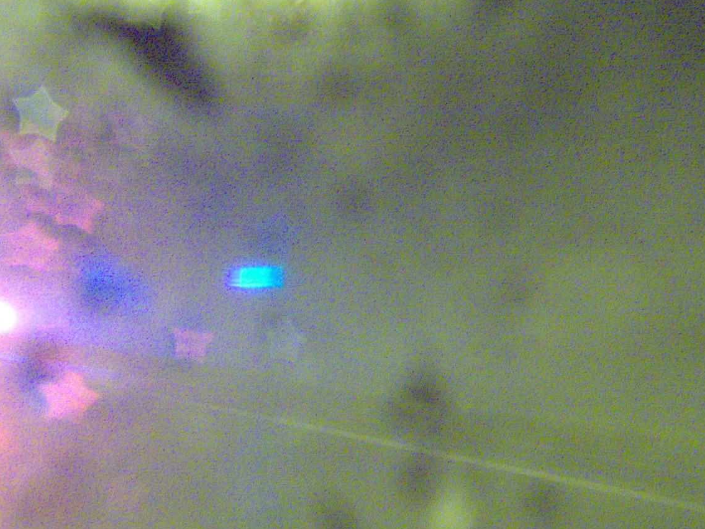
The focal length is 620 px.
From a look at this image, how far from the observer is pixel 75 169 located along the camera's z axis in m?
11.9

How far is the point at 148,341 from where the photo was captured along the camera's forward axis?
10232 millimetres

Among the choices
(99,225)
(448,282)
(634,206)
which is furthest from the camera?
(99,225)

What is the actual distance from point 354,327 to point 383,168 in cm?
192

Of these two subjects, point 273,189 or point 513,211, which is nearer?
point 513,211

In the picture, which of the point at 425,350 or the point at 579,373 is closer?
the point at 579,373

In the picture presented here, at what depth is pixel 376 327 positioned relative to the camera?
752 centimetres

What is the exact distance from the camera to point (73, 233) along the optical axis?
40.1 feet

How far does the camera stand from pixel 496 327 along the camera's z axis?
6.57 meters

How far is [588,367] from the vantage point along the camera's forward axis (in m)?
5.95

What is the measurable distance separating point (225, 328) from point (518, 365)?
15.0 ft

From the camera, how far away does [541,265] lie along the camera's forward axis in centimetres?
638

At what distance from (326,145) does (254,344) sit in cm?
288

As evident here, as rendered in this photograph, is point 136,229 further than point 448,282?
Yes

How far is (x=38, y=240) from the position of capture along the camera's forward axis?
43.3 feet

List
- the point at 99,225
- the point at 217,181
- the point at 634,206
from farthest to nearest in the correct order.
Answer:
the point at 99,225, the point at 217,181, the point at 634,206

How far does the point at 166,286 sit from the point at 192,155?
2246 millimetres

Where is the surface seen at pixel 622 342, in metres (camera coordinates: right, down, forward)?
(2.45, 0.69, 5.81)

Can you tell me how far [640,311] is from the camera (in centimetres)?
580

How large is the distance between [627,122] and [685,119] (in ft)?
1.52

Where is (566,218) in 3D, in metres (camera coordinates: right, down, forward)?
(2.09, -0.44, 6.21)

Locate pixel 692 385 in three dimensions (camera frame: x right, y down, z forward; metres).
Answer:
(2.87, 1.00, 5.43)

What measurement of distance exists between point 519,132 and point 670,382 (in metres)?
2.71
